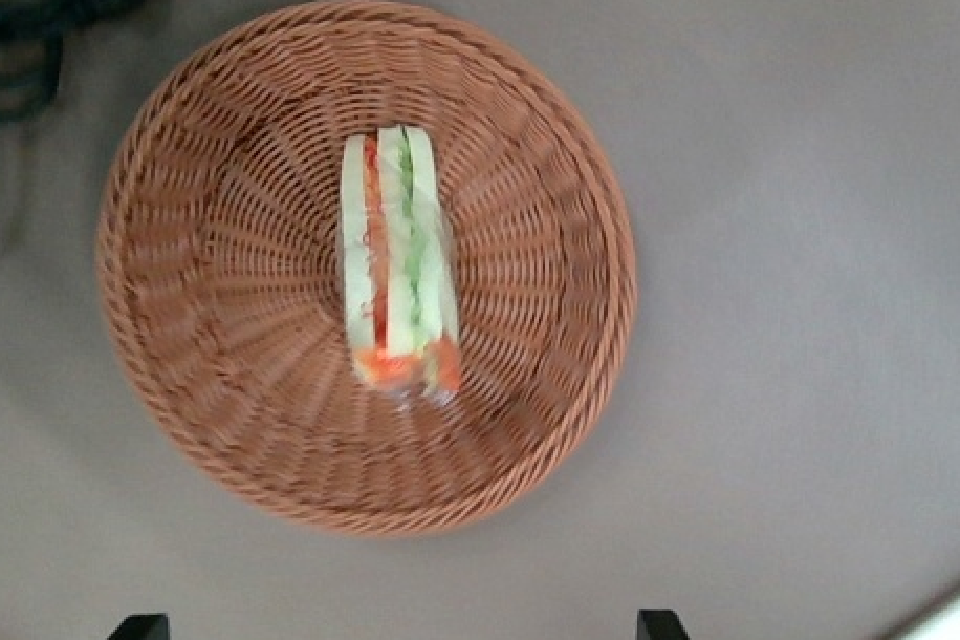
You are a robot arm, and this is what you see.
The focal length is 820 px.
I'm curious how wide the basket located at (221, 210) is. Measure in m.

roughly 0.293 m

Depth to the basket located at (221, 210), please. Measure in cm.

roughly 47.3 cm

